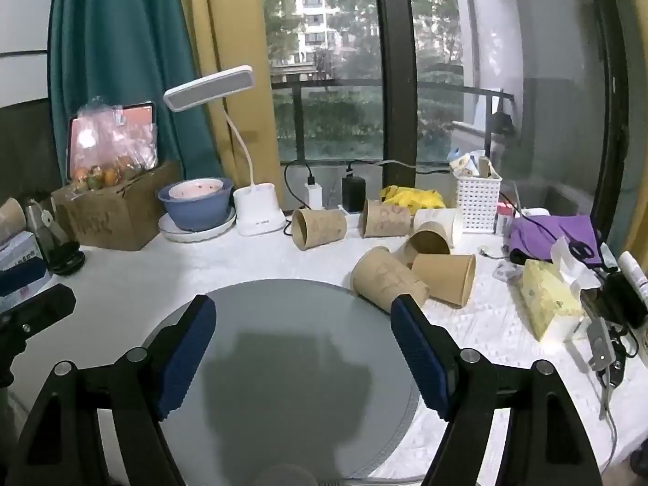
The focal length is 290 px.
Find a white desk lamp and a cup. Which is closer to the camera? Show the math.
White desk lamp: at (259, 213), depth ≈ 62.3 cm
Cup: at (312, 228), depth ≈ 49.2 cm
Comparison: 49.2 < 62.3
Closer to the camera: cup
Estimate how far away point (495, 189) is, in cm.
45.1
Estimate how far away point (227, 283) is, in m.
0.420
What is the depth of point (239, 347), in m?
0.296
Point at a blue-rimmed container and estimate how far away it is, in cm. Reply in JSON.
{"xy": [197, 205], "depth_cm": 52.8}
